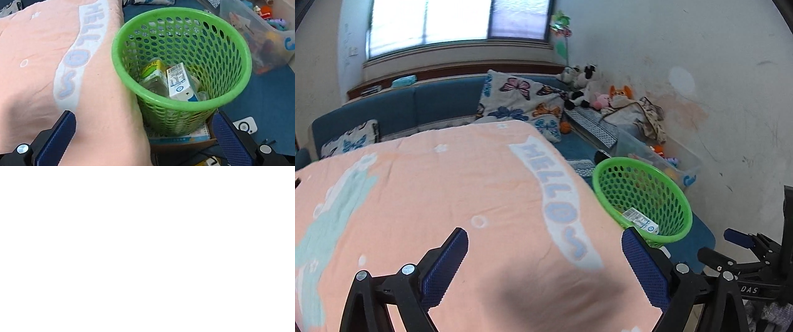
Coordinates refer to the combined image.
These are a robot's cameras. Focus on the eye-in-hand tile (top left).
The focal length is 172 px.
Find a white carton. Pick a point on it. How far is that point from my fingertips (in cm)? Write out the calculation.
Where the fingertips would meet: pixel (145, 111), depth ≈ 12.9 cm
White carton: pixel (179, 84), depth ≈ 30.9 cm
Ahead = object depth - fingertip depth = 30.9 - 12.9 = 18.0 cm
Right of the fingertips ≈ 6.4 cm
Down from the fingertips ≈ 0.0 cm
Distance = √(ahead² + right² + down²) = √(18.0² + 6.4² + 0.0²) = 19.1 cm
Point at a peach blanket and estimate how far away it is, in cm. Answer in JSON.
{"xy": [17, 63], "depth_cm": 32.9}
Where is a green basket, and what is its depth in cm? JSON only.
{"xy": [239, 49], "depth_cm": 31.2}
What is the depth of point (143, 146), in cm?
21.0
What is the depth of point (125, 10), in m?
1.09
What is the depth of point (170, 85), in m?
0.32
